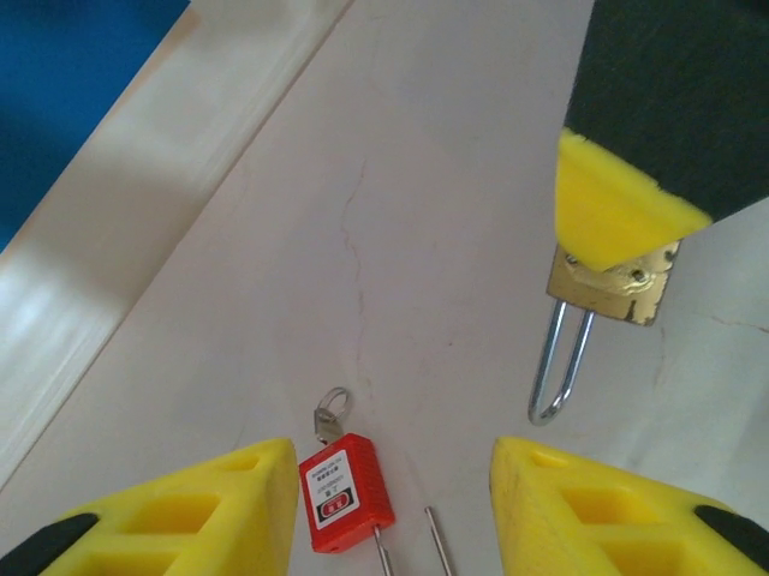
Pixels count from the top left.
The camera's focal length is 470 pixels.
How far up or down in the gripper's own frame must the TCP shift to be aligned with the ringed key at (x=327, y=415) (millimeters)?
down: 113mm

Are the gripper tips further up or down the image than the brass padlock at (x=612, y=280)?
down

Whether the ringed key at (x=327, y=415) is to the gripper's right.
no

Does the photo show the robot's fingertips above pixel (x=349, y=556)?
yes

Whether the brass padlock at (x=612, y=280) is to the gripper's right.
yes

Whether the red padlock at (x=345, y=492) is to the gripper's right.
no

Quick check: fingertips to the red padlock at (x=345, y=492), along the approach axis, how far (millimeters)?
94mm

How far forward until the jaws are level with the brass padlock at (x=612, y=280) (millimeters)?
47mm

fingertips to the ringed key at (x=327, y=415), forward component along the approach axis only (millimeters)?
144mm

